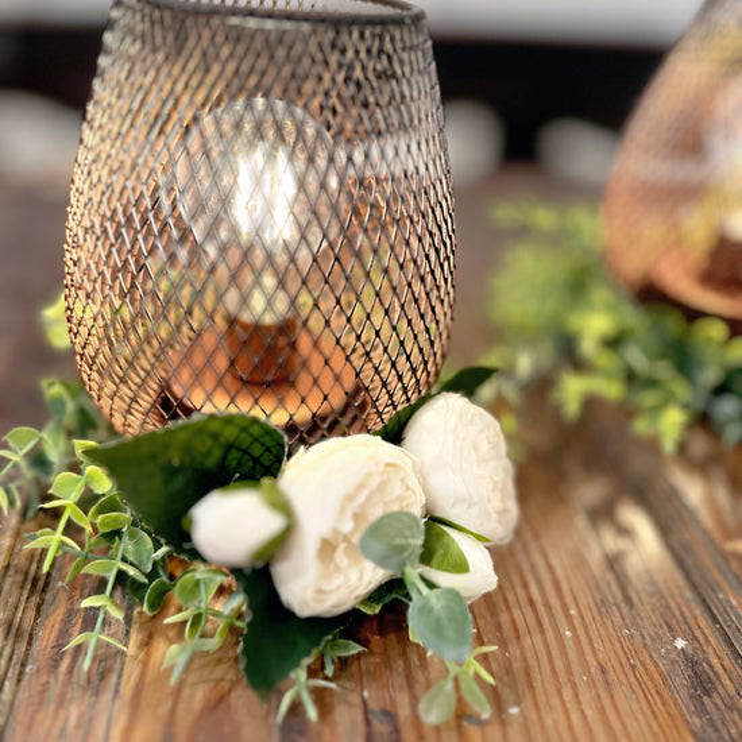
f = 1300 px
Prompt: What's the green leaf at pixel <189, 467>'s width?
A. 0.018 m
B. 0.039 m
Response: B

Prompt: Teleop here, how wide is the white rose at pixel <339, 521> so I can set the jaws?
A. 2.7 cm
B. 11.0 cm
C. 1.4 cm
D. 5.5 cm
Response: D

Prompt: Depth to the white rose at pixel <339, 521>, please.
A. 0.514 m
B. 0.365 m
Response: B

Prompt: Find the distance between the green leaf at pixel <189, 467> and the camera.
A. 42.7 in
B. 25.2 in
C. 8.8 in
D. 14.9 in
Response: D

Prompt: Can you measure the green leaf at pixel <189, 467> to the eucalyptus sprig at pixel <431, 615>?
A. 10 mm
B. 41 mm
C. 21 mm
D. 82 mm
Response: D

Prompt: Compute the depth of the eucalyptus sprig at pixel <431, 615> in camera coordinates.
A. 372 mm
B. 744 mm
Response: A

